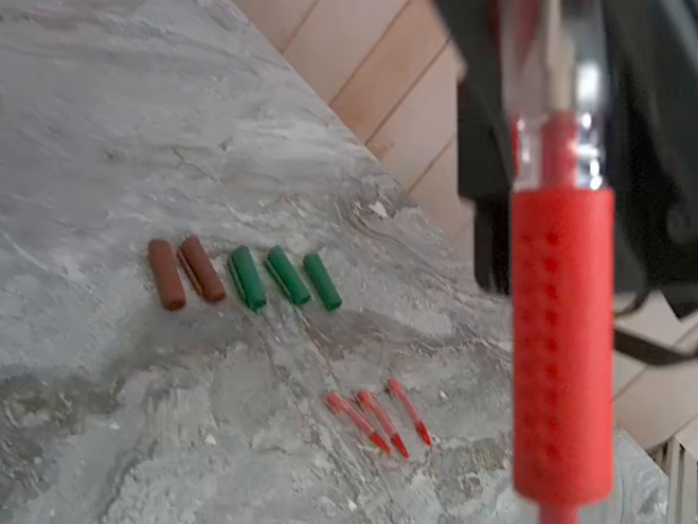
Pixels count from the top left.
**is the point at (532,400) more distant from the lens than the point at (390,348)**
No.

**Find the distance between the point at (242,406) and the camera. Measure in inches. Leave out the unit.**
16.7

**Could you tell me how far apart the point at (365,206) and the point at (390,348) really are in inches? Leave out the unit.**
6.0

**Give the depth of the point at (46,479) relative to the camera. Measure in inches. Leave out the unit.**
13.5

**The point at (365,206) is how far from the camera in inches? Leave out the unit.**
25.4

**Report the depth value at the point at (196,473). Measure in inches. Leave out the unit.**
15.0

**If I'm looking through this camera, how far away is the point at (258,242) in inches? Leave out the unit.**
20.7

